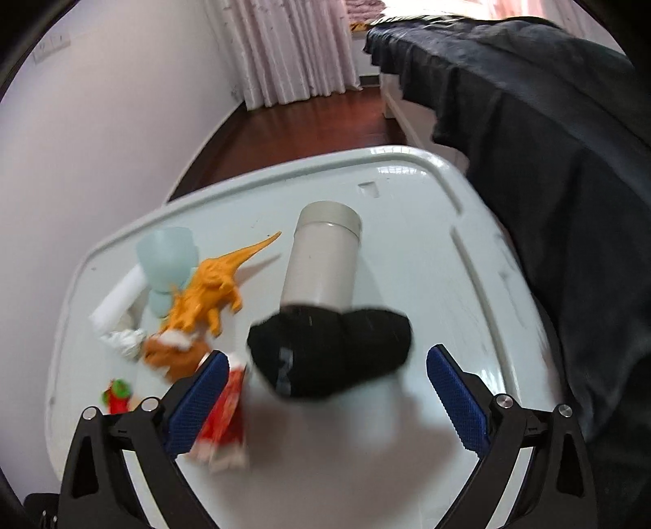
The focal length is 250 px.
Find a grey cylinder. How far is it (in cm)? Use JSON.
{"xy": [322, 261], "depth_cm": 15.4}
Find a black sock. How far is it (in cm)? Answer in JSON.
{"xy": [330, 354], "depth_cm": 12.3}
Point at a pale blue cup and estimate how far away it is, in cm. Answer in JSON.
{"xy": [167, 261], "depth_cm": 19.3}
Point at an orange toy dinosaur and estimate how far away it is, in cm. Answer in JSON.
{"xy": [208, 289], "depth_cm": 18.2}
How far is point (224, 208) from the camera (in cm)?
27.6
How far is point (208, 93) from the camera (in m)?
1.04
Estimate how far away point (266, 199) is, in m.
0.27
